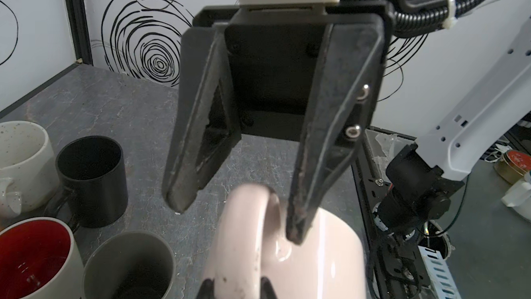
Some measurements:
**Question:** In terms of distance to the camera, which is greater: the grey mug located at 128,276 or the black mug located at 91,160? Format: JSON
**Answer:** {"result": "black mug"}

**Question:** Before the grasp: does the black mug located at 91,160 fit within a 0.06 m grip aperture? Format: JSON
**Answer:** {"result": false}

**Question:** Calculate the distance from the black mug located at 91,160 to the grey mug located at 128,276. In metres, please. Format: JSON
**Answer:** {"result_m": 0.17}

